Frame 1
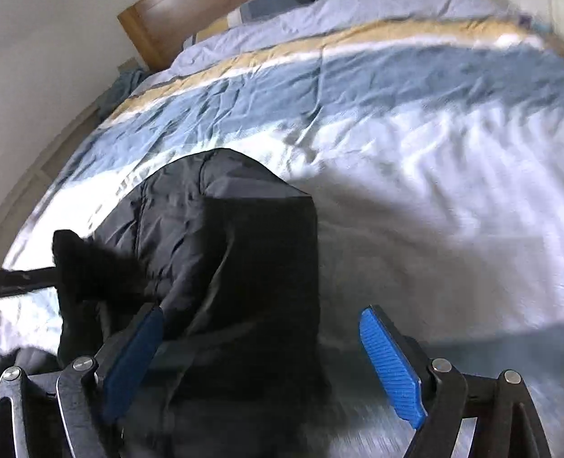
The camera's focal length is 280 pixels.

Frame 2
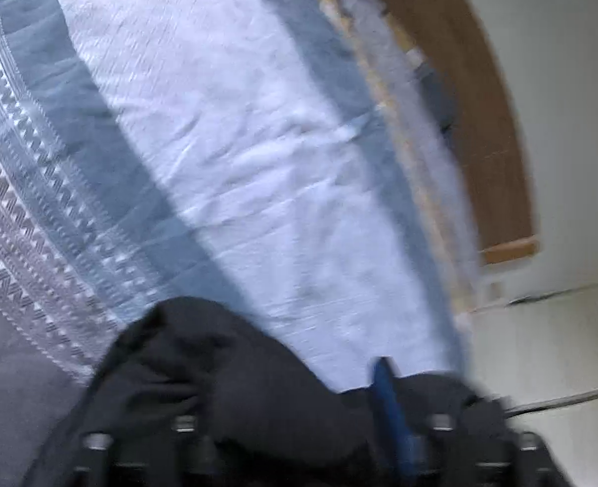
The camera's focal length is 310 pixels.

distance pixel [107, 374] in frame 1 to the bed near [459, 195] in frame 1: 294 mm.
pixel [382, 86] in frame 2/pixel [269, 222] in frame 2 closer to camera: Pixel [269, 222] in frame 2.
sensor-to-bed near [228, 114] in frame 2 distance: 218 mm.
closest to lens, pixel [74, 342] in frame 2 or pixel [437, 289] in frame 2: Pixel [74, 342] in frame 2.
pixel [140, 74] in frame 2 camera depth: 154 mm.
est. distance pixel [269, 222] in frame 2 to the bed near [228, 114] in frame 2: 92 mm.
